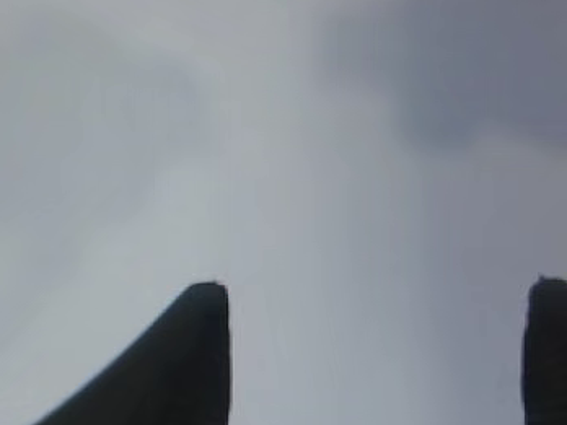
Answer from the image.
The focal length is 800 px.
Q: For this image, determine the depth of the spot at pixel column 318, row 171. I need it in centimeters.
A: Somewhere near 24.8 cm.
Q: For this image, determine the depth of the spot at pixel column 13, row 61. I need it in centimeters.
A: Somewhere near 24.9 cm.
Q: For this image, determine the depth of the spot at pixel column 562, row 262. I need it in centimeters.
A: Somewhere near 24.8 cm.
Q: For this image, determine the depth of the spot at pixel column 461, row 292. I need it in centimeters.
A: Somewhere near 25.0 cm.
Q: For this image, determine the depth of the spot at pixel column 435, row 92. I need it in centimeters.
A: Somewhere near 24.5 cm.
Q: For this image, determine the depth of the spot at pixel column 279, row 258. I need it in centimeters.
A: Somewhere near 25.1 cm.
